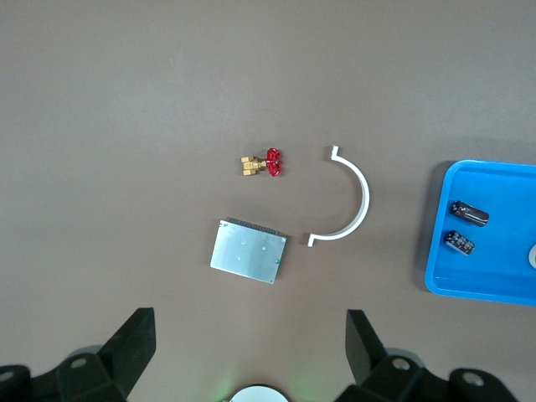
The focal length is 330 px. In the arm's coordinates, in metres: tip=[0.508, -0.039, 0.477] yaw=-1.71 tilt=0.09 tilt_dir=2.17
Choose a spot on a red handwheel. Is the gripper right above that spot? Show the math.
Red handwheel: pixel (272, 155)
Spot straight below the gripper: (281, 199)
Error right in the image ≈ -0.013 m
Error up in the image ≈ 0.087 m
Image right, in the arm's axes = (cos(yaw), sin(yaw)) = (cos(-1.71), sin(-1.71)) = (-0.139, -0.990)
Image up, in the arm's axes = (-sin(yaw), cos(yaw)) = (0.990, -0.139)
Move = error right × image right + error up × image up = -0.013 × (-0.139, -0.990) + 0.087 × (0.990, -0.139) = (0.088, 0.001) m
Target = tip + move = (0.508, -0.039) + (0.088, 0.001) = (0.596, -0.038) m
Length of the move = √(0.088² + 0.001²) = 0.088 m
Lined up (within 0.02 m)? 0.088 ≥ 0.02, so no
